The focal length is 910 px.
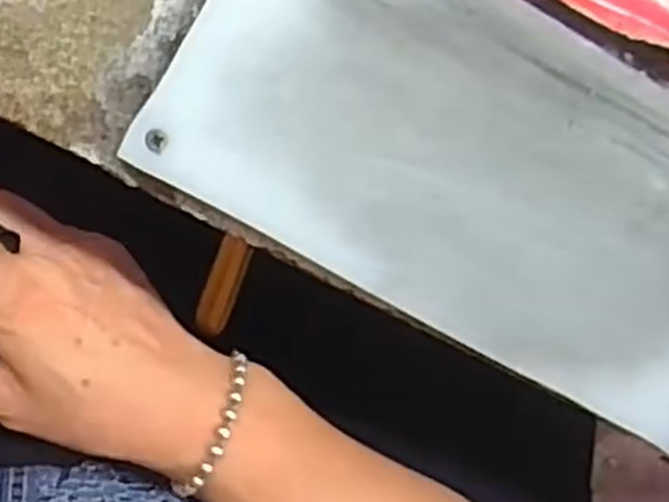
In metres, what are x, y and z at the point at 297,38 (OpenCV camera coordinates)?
(-0.011, -0.060, 0.257)

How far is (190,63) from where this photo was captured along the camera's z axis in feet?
0.829

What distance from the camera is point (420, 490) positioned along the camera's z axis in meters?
0.374

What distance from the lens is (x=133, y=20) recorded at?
255mm

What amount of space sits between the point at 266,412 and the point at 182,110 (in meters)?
0.133

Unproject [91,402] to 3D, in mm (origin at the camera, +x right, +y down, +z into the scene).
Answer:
(-86, 53, 310)

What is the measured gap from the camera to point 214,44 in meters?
0.253

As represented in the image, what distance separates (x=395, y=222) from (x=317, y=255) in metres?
0.024

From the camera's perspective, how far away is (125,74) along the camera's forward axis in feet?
0.844

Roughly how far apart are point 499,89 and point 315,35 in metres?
0.056

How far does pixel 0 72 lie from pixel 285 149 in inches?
3.36

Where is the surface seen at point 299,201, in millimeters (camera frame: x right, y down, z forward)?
(-11, -15, 268)

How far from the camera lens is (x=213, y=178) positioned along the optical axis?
0.263 meters

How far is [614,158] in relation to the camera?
0.940ft

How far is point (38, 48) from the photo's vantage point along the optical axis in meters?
0.251

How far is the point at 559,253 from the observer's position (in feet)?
0.949

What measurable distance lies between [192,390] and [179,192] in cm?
9.2
